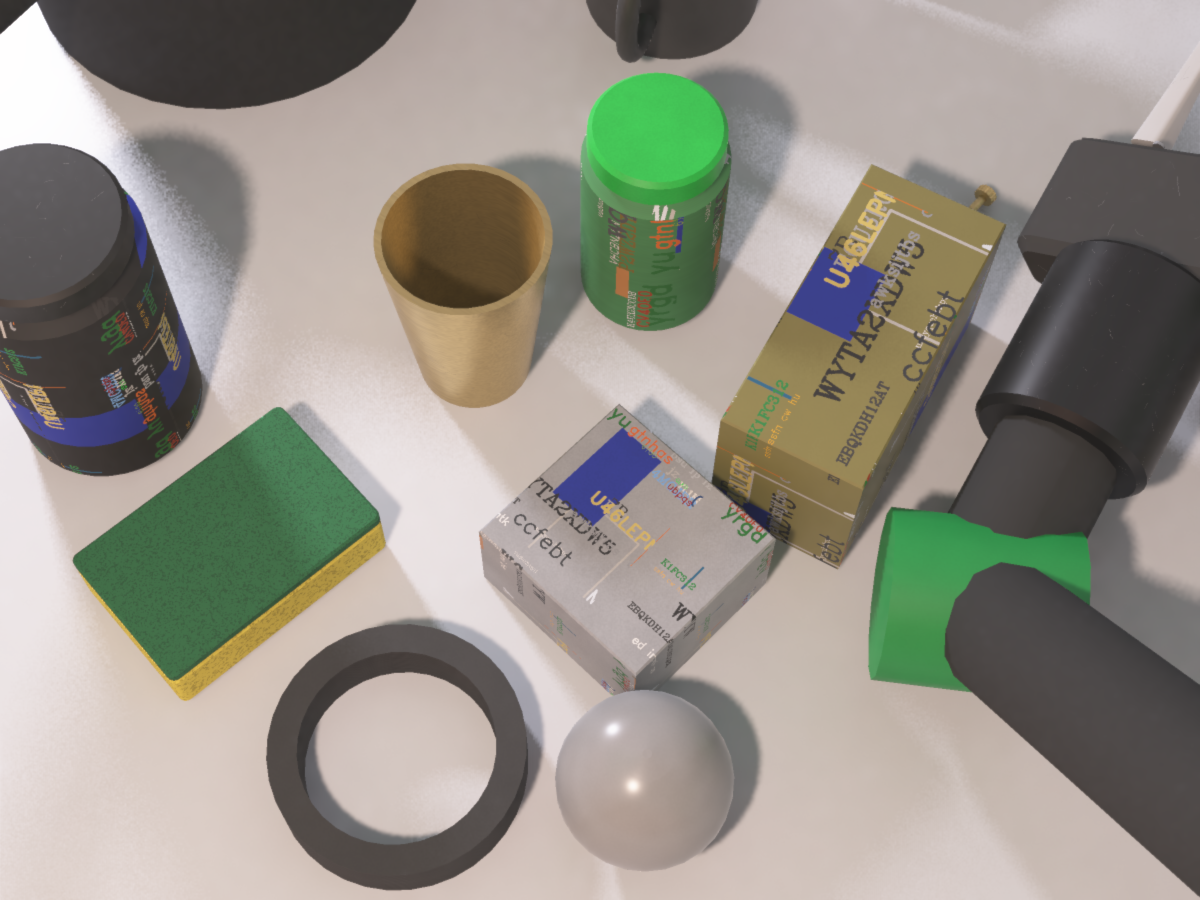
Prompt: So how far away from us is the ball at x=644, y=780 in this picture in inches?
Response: 26.5 in

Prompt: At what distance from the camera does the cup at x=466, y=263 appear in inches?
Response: 31.5 in

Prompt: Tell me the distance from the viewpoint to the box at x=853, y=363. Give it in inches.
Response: 28.8 in

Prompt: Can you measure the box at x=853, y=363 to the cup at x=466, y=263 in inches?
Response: 6.9 in

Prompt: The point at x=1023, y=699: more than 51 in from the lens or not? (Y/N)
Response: N

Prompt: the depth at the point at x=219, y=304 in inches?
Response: 32.8 in

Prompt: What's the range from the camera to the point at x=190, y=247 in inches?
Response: 33.3 in

